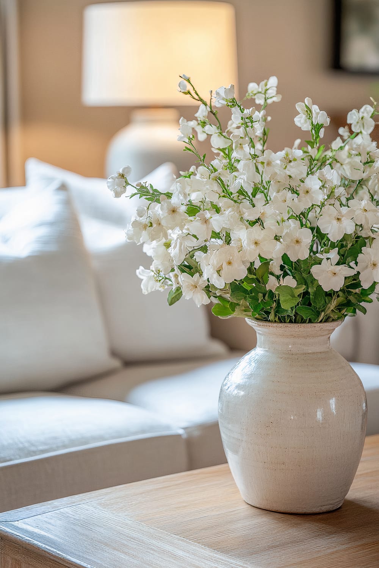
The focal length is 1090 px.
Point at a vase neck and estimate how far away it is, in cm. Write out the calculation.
Location: (293, 336)
Opposite edges: (257, 335), (329, 337)
Apparent size = √((329 − 257)² + (337 − 335)²) = 72 px
Real size ≈ 10.3 cm
Depth = focal length × real size / apparent size = 1090 × 10.3 / 72 = 155.9 cm
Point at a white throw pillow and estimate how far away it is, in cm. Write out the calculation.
Location: (121, 280)
Opposite edges: (32, 158), (177, 357)
Apparent size = √((177 − 32)² + (357 − 158)²) = 246 px
Real size ≈ 58.1 cm
Depth = focal length × real size / apparent size = 1090 × 58.1 / 246 = 257.4 cm
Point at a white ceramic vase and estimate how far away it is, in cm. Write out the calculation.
Location: (293, 420)
Opposite edges: (290, 325), (295, 512)
Apparent size = √((295 − 290)² + (512 − 325)²) = 187 px
Real size ≈ 26.3 cm
Depth = focal length × real size / apparent size = 1090 × 26.3 / 187 = 153.3 cm
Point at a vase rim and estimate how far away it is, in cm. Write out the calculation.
Location: (293, 325)
Opposite edges: (246, 321), (340, 324)
Apparent size = √((340 − 246)² + (324 − 321)²) = 94 px
Real size ≈ 13.3 cm
Depth = focal length × real size / apparent size = 1090 × 13.3 / 94 = 154.2 cm
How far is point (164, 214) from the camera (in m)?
1.499
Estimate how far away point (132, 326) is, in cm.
252.1
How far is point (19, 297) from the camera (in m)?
2.280
